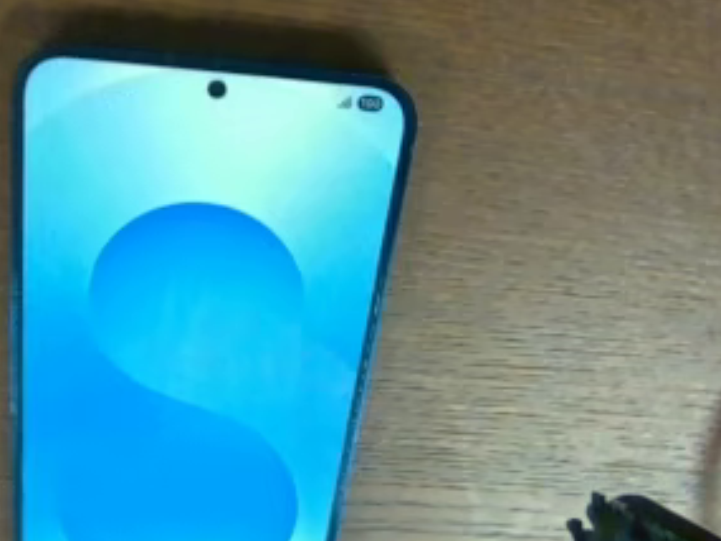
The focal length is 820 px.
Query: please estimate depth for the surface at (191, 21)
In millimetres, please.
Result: 151 millimetres
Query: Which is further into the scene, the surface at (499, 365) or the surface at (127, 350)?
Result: the surface at (499, 365)
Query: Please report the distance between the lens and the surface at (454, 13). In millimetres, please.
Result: 160 millimetres
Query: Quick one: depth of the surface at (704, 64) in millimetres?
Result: 172 millimetres
